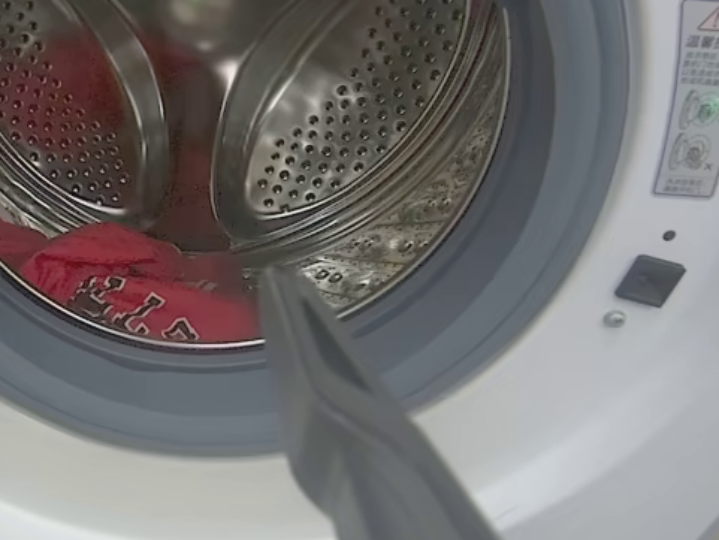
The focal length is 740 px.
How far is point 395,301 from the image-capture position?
424 mm

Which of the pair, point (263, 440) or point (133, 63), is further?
point (133, 63)

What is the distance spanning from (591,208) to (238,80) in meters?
0.418

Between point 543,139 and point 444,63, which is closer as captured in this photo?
point 543,139

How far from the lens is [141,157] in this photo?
0.705 m

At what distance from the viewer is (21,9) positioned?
0.626 metres

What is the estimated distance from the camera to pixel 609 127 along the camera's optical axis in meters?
0.341

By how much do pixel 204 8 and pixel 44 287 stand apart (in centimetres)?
31.2

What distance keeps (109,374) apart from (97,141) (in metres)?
0.370

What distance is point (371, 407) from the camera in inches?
3.26

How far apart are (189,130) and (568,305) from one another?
0.434 metres

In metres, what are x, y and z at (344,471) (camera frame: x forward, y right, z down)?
(0.078, -0.002, 0.020)

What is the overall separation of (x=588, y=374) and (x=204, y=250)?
1.465 feet

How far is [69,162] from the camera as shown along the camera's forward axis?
704 mm

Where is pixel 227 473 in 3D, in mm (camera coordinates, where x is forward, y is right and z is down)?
(411, -72, 113)

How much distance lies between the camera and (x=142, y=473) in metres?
0.402

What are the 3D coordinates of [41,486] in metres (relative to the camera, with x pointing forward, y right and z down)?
(0.395, -0.178, 0.126)

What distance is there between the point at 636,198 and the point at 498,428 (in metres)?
0.134

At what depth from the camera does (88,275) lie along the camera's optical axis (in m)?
0.506

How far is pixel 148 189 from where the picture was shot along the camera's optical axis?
725 mm
